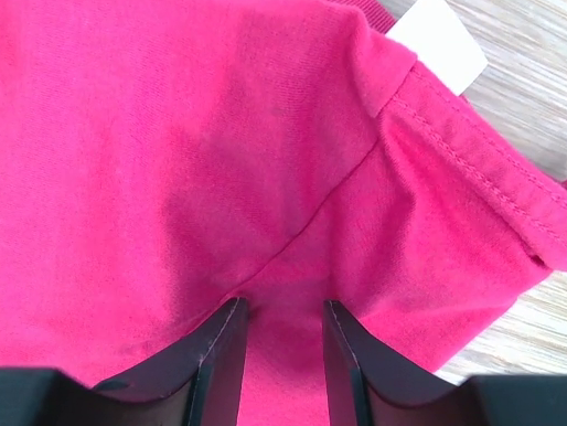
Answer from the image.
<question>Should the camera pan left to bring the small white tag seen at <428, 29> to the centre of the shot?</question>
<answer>no</answer>
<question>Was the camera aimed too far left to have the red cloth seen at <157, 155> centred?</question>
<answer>no</answer>
